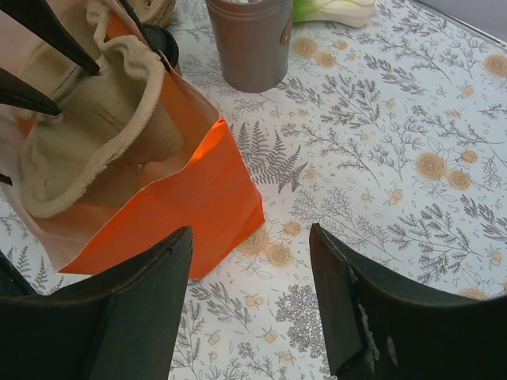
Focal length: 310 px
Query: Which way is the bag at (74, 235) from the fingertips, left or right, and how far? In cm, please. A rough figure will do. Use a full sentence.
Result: For the fingers to line up with the bag at (74, 235), the hand should shift 10 cm to the left.
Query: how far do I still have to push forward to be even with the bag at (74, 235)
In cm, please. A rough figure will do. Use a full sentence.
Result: To be level with the bag at (74, 235), the gripper must still advance 1 cm.
